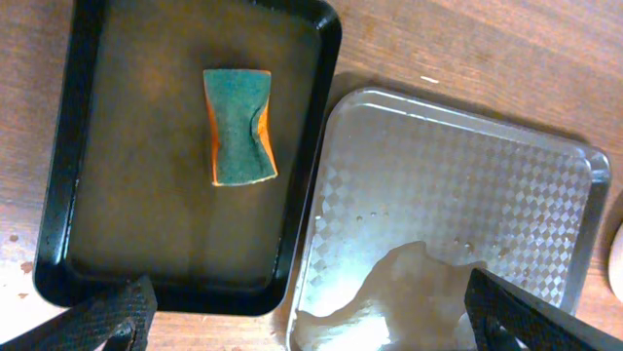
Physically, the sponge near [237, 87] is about 3.7 inches in length.
